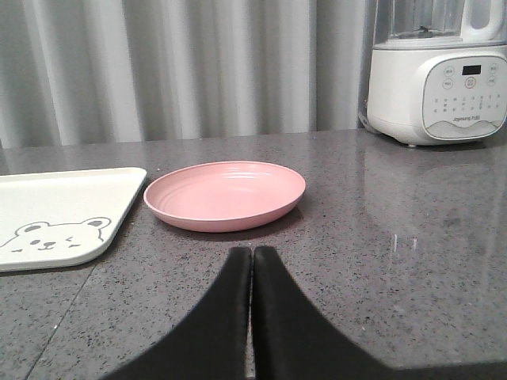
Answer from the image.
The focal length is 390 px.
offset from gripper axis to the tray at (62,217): left 22 cm / down 14 cm
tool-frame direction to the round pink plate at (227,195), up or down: down
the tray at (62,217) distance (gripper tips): 41 cm
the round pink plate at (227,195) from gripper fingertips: 38 cm
